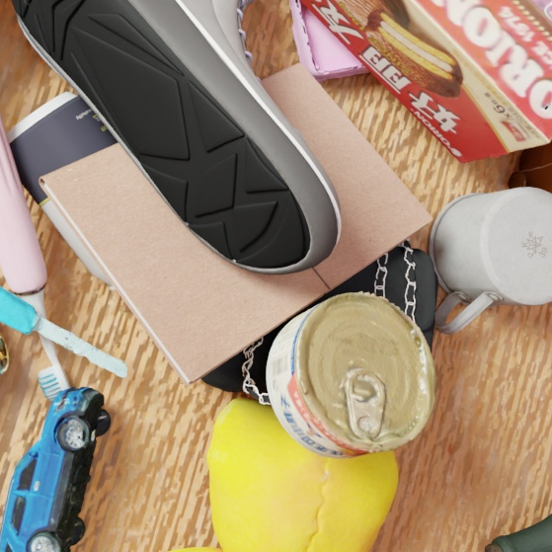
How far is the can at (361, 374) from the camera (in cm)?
49.6
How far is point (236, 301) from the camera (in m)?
0.542
